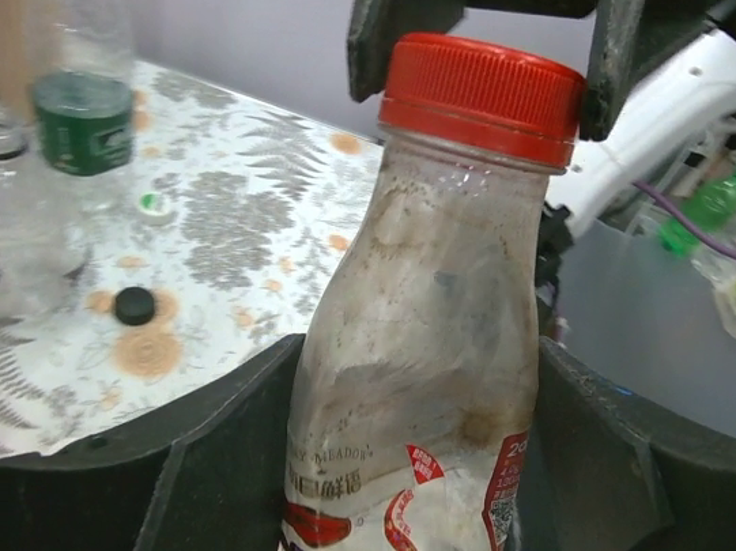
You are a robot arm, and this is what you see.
I need the image direction: is the black cap near (135, 302) up or down from the red cap near (476, 93) in this shot?
down

Is the red cap near (476, 93) at a larger or smaller distance from the camera than the black cap near (135, 302)? Say farther or closer.
closer

Would the gripper, opening to 4 cm, be too small for the red cap near (476, 93)?
No.

Going by the photo, to move the black cap near (135, 302) to where the red cap near (476, 93) is, would you go right or left?
right

